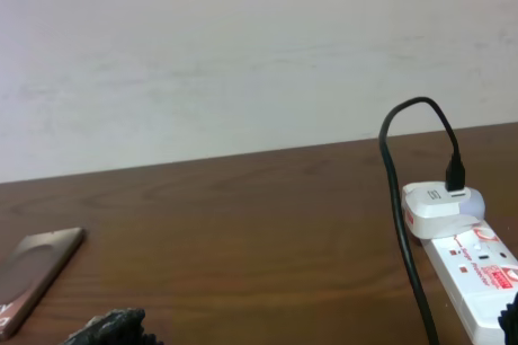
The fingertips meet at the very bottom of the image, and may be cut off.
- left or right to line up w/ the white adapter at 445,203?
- right
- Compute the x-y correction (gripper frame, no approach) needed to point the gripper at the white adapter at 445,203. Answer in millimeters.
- right by 118 millimeters, down by 68 millimeters
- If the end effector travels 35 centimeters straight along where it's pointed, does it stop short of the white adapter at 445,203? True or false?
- false
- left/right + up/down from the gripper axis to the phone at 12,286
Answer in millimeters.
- left by 308 millimeters, down by 161 millimeters
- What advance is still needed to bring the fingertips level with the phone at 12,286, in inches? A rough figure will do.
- 9 inches
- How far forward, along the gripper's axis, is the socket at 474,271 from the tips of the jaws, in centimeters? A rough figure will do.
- 18 centimeters
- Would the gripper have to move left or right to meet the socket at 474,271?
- right
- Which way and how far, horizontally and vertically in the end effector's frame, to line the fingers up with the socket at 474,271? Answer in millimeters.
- right by 131 millimeters, down by 104 millimeters
